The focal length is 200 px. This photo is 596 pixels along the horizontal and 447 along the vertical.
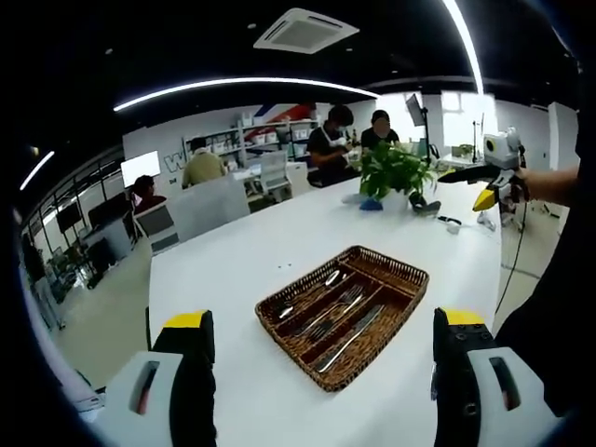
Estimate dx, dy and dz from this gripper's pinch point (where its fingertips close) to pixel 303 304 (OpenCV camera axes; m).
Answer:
(-0.029, 0.131, 0.325)

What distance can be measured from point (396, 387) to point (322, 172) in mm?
1760

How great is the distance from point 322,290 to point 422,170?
632mm

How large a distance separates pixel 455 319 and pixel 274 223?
90.5cm

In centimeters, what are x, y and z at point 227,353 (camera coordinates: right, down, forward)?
(-18.9, 26.4, 32.8)

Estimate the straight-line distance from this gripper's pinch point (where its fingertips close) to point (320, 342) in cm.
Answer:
25.3

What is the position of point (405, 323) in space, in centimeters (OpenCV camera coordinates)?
(19.3, 20.3, 35.9)

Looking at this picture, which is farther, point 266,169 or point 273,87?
point 273,87

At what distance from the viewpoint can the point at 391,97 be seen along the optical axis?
4.30 metres

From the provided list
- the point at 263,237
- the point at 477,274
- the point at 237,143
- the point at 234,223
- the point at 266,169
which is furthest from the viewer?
the point at 237,143

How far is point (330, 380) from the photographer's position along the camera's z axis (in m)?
0.27

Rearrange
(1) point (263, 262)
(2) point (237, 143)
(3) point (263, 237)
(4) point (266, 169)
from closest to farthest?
(1) point (263, 262) → (3) point (263, 237) → (4) point (266, 169) → (2) point (237, 143)

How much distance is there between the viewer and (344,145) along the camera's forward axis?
1.62 meters

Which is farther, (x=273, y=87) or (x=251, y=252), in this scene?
(x=273, y=87)

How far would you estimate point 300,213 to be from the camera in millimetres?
1013

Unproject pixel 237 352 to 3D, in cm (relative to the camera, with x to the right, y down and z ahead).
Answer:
(-16.5, 25.9, 33.2)

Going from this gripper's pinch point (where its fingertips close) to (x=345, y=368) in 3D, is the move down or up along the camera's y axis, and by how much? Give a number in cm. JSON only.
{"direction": "down", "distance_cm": 20.1}

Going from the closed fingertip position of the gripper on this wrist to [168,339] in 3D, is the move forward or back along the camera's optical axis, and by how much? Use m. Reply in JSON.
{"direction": "back", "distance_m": 0.059}

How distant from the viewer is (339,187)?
1.42 meters

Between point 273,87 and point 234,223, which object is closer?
point 234,223

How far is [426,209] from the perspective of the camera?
2.606ft

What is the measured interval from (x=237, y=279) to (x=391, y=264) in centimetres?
46.0

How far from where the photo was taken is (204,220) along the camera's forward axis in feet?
3.27

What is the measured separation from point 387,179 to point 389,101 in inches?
208.15

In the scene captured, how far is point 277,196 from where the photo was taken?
10.488 feet

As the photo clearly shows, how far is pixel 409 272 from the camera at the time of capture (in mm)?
460

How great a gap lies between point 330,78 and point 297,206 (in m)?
4.43
